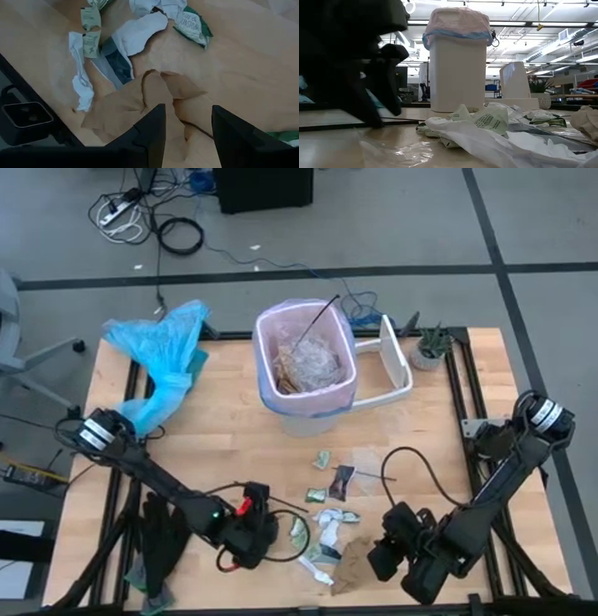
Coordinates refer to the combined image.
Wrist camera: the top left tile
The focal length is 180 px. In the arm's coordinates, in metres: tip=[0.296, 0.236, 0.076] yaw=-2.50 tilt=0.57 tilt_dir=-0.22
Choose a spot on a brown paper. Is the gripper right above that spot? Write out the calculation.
Brown paper: at (143, 101)
Going straight down, the gripper lands at: (210, 104)
Error right in the image ≈ -0.069 m
Error up in the image ≈ 0.003 m
Image right, in the arm's axes = (cos(yaw), sin(yaw)) = (cos(-2.50), sin(-2.50)) = (-0.801, -0.598)
Image up, in the arm's axes = (-sin(yaw), cos(yaw)) = (0.598, -0.801)
Move = error right × image right + error up × image up = -0.069 × (-0.801, -0.598) + 0.003 × (0.598, -0.801) = (0.057, 0.039) m
Goal = tip + move = (0.296, 0.236) + (0.057, 0.039) = (0.353, 0.275) m
Distance to move = √(0.057² + 0.039²) = 0.069 m
Lined up (within 0.02 m)? 0.069 ≥ 0.02, so no
